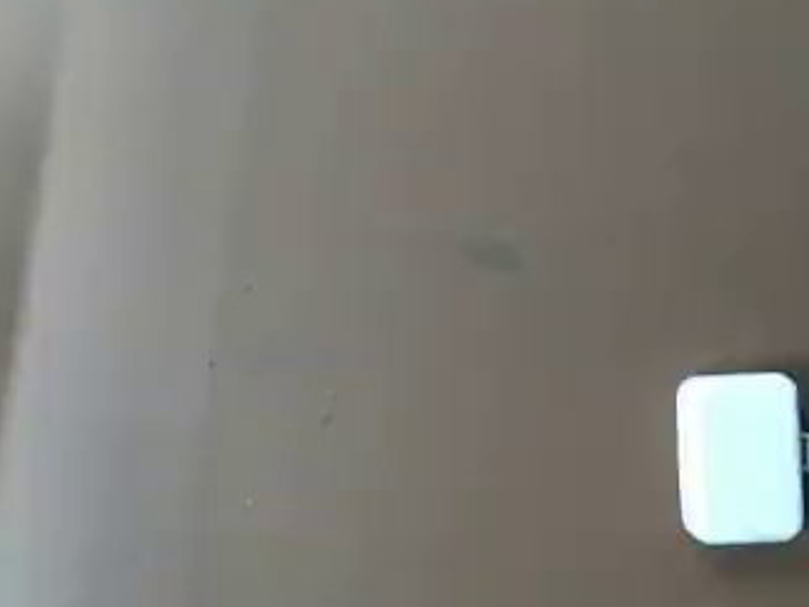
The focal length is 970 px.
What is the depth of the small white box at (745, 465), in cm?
62.2
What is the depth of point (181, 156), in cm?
64.4
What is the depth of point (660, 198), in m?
0.655
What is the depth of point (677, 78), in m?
0.658
